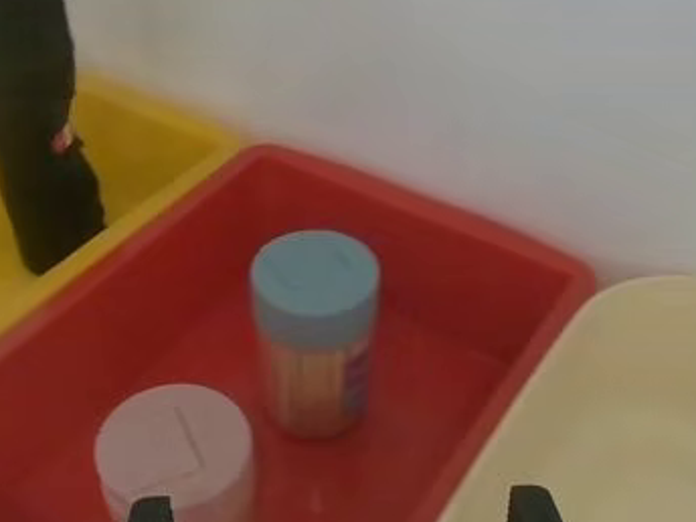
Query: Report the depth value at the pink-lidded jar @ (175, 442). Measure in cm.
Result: It's roughly 25.3 centimetres from the lens.
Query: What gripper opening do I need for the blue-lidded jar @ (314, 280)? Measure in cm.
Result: It's about 4.3 centimetres across.
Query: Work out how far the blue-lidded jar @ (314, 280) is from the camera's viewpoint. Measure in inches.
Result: I'd estimate 12.0 inches.
